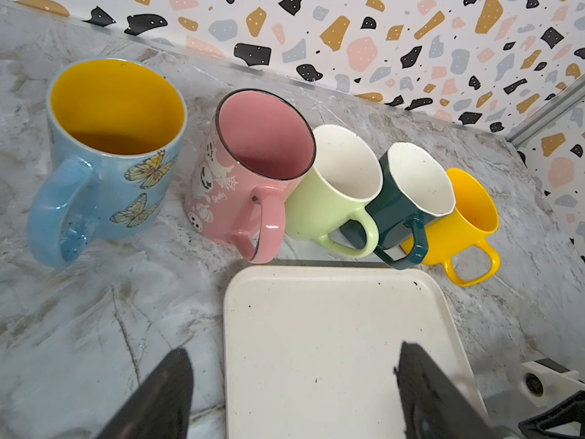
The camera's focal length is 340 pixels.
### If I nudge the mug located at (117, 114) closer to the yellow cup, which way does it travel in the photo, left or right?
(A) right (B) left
A

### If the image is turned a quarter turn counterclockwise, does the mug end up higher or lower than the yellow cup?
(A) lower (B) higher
A

